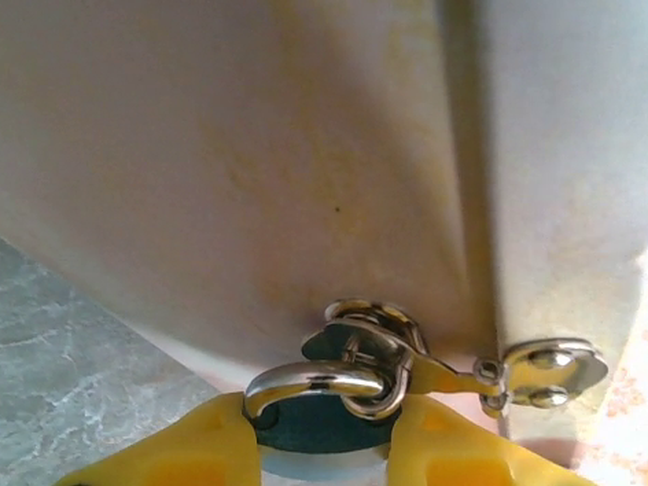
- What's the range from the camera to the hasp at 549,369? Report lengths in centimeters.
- Approx. 8.4 cm
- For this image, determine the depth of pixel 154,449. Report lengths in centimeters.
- Approx. 7.2 cm
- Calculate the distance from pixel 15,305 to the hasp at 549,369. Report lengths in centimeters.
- Approx. 12.1 cm
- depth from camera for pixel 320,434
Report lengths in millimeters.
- Approx. 80 mm
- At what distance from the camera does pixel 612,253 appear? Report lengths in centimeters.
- Approx. 6.6 cm
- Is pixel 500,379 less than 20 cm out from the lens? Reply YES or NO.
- YES
